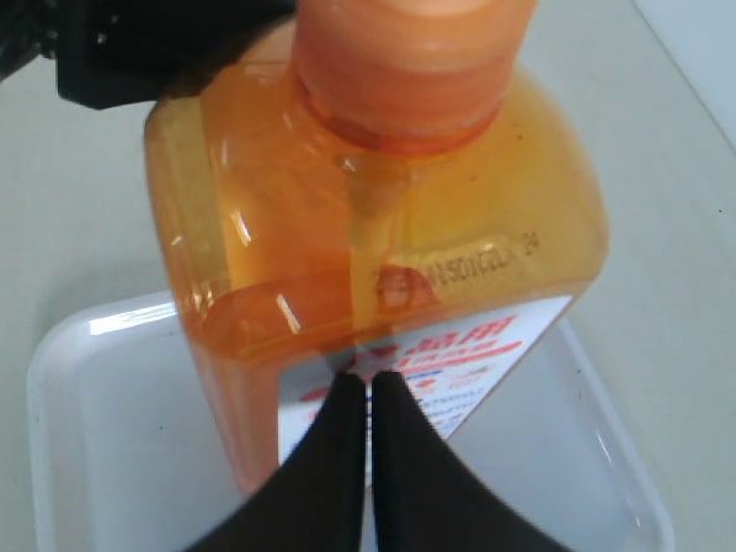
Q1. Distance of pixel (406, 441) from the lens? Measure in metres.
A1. 0.085 m.

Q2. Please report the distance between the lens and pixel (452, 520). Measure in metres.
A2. 0.069 m.

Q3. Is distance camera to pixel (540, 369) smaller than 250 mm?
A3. No.

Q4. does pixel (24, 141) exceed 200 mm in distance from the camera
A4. Yes.

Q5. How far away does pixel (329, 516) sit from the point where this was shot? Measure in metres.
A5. 0.070 m.

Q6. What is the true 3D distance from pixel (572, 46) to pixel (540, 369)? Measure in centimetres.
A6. 26.6 cm.

